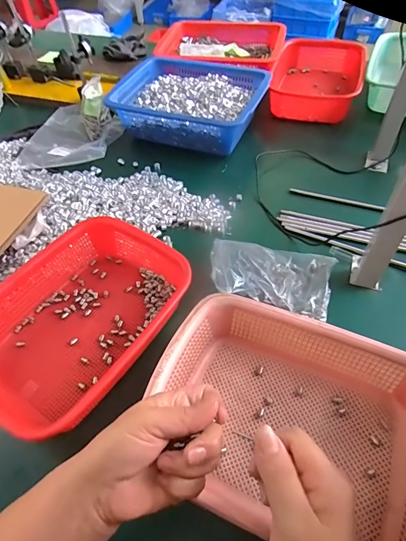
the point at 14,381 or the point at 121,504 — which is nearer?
the point at 121,504

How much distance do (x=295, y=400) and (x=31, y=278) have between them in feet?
1.299

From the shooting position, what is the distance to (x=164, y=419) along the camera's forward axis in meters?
0.272

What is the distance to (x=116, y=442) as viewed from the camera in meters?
0.267

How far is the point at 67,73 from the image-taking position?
0.973m

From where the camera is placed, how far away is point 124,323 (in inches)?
20.02

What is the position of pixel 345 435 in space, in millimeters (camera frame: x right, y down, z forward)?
(164, 189, 411)

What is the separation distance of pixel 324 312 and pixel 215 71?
63.4cm

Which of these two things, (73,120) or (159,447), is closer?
(159,447)

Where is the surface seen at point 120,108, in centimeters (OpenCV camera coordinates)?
(-17.8, -34.8, 77.1)

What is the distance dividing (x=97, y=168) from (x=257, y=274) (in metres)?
0.445

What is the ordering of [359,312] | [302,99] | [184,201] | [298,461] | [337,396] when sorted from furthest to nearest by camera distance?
[302,99]
[184,201]
[359,312]
[337,396]
[298,461]

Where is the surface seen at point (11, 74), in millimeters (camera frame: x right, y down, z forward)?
(-528, -538, 987)

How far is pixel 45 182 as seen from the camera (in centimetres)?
71.1

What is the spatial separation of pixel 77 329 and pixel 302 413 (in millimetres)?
319

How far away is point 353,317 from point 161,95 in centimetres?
61.9

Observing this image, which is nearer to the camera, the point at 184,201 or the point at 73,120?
the point at 184,201

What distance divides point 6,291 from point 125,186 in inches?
12.45

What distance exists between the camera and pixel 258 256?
0.571 metres

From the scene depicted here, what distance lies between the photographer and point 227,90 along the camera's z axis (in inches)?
31.10

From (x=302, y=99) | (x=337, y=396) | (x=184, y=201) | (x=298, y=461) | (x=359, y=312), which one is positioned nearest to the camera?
(x=298, y=461)

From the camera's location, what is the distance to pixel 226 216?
647mm

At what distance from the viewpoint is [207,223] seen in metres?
0.638
